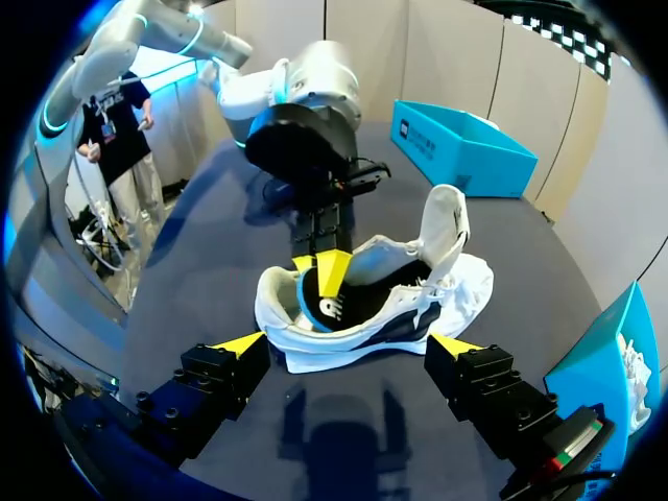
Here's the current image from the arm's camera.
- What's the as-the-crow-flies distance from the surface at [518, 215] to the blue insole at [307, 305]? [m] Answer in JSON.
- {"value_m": 0.547}
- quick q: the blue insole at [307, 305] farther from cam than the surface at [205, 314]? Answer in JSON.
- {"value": false}
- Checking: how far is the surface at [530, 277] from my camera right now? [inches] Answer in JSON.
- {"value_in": 12.0}
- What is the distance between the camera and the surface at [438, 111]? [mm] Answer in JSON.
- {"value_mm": 595}
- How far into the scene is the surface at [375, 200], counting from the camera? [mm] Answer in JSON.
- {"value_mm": 418}
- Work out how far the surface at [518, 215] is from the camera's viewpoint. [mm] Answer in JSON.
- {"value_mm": 425}
